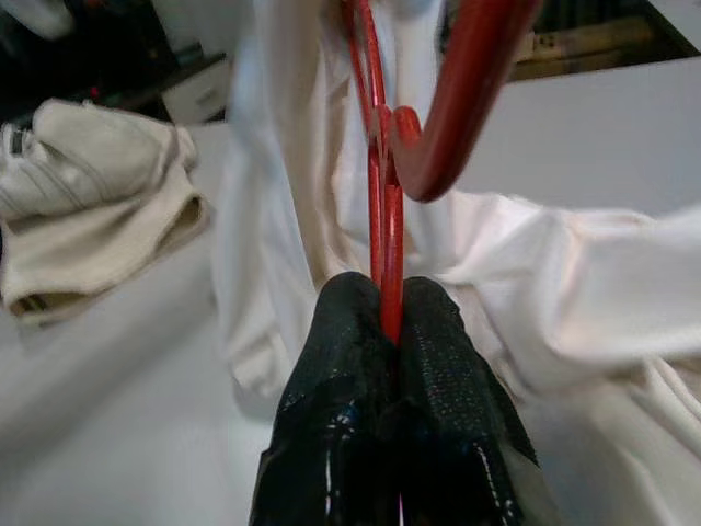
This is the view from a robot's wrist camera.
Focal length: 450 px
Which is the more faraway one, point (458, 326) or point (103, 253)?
It would be point (103, 253).
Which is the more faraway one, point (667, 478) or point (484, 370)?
It would be point (667, 478).
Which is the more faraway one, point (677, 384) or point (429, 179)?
It would be point (677, 384).
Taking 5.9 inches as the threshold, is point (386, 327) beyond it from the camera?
no
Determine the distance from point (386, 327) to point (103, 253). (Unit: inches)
Somewhere around 21.8 inches.
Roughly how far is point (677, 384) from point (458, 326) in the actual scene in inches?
Close to 4.6 inches.
